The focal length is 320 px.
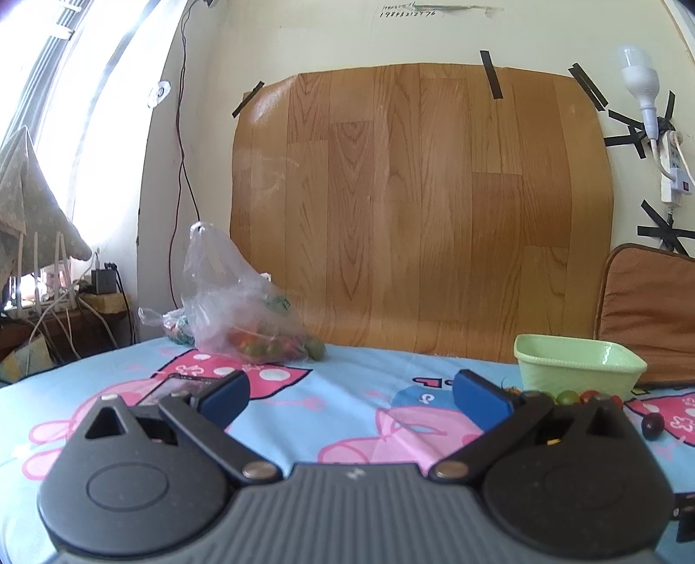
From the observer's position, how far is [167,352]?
0.430 metres

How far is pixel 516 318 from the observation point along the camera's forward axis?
53.4 cm

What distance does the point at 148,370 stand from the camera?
1.157 ft

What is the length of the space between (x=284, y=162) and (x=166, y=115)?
0.347 metres

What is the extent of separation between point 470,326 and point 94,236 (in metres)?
0.917

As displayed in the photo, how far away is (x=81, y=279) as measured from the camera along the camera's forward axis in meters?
0.537

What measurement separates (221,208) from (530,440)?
29.75 inches

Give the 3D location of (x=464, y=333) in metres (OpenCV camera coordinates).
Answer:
(0.196, 0.064, 0.561)

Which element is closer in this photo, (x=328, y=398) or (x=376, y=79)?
(x=328, y=398)

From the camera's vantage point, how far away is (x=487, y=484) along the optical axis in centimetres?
5.2

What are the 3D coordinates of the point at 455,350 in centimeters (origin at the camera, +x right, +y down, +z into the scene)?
(17.8, 9.3, 55.2)

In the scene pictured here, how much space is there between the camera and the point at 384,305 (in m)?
0.604

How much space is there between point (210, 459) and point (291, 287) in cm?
60.8

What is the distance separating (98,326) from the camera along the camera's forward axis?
1.708ft

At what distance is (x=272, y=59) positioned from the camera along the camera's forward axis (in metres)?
0.607

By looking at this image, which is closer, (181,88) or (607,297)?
(607,297)

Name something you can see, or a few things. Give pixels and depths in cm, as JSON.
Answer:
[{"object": "wooden panel", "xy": [417, 208], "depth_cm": 55.4}]

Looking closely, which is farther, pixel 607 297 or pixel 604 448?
pixel 607 297
